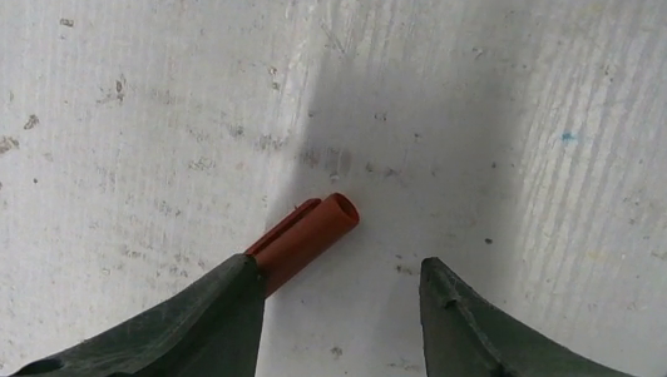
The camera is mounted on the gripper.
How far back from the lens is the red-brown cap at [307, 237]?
15.0 cm or so.

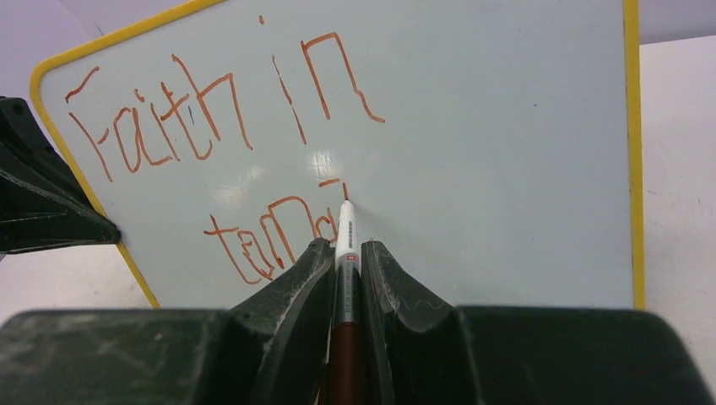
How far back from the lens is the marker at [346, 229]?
17.6 cm or so.

